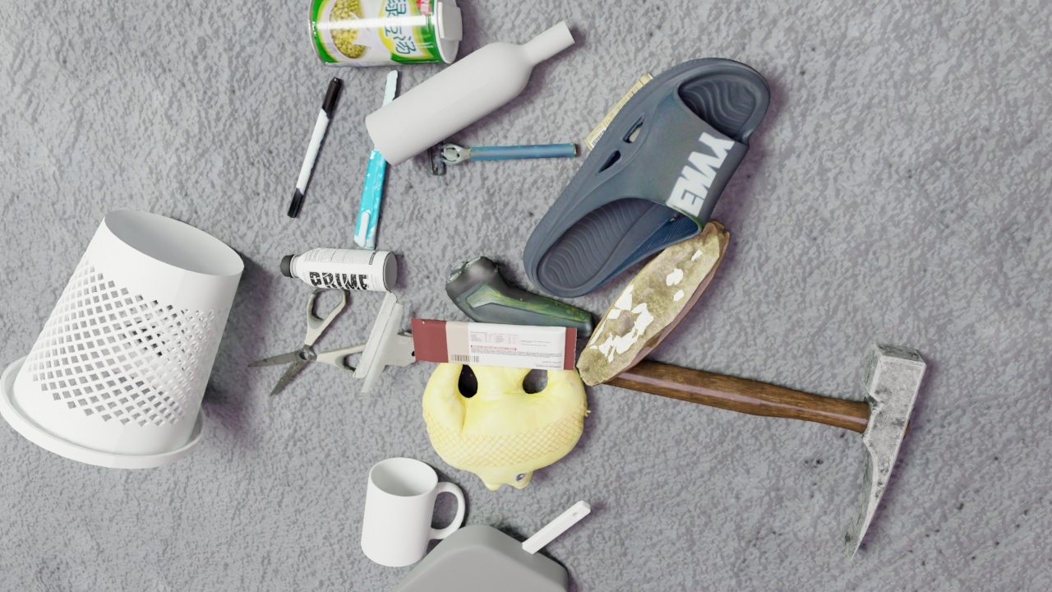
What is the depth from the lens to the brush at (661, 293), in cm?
70.0
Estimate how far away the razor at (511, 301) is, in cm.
73.2
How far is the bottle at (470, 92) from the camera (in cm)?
67.3
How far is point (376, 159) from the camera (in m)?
0.73
